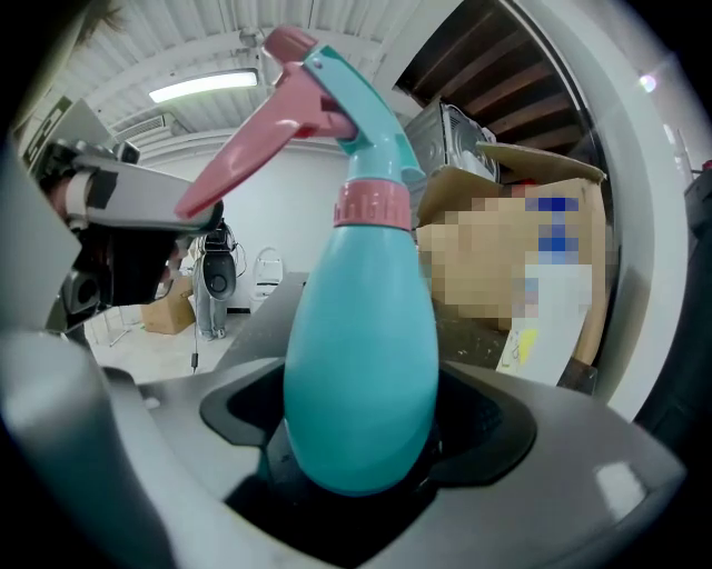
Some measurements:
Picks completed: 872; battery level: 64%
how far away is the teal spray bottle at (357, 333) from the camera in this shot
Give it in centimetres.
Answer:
~5 cm
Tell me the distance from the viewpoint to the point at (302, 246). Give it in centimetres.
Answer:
~237 cm
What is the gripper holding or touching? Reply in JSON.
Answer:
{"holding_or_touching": "teal spray bottle with a pink trigger"}
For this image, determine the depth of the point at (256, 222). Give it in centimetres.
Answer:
~213 cm
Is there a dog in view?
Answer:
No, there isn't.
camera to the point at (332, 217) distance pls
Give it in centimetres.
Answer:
~242 cm
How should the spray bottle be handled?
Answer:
Grip it gently around the body, keep it upright, and avoid squeezing the trigger.
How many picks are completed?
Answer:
872 picks have been completed.
